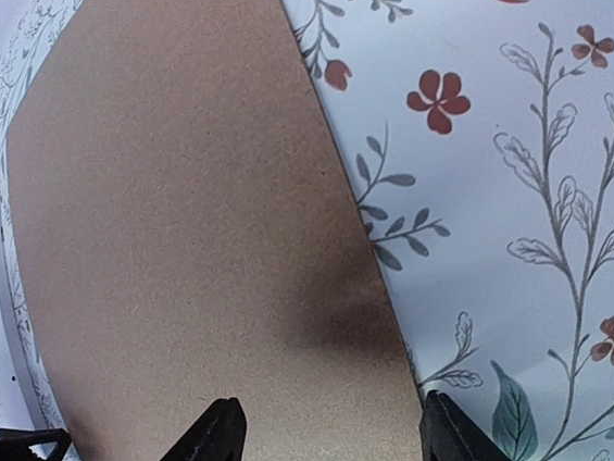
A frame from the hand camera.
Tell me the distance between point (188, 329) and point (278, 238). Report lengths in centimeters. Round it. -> 6 cm
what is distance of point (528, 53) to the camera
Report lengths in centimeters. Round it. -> 7 cm
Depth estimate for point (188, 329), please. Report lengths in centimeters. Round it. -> 14 cm
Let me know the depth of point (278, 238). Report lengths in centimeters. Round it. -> 11 cm
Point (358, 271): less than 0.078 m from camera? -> no
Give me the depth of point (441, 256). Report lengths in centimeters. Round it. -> 9 cm
